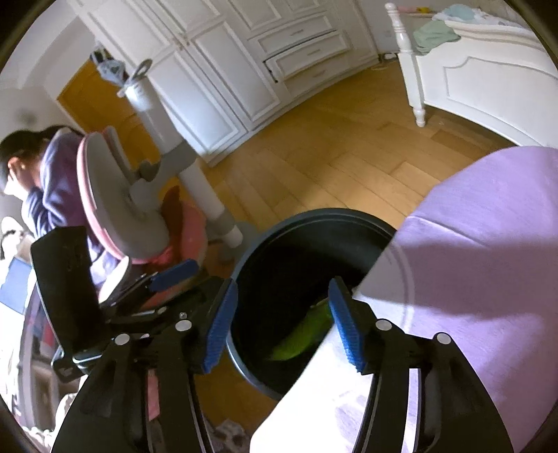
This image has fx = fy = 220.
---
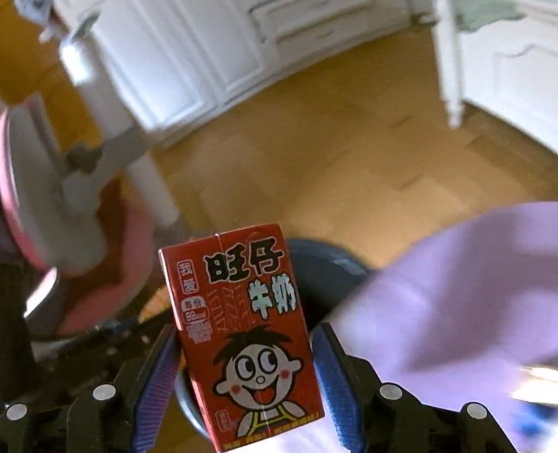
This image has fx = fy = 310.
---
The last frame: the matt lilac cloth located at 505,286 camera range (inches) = 8
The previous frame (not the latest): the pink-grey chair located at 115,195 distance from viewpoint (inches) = 16
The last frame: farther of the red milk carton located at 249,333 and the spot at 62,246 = spot at 62,246
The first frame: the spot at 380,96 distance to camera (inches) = 48
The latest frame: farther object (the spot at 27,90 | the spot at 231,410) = spot at 27,90
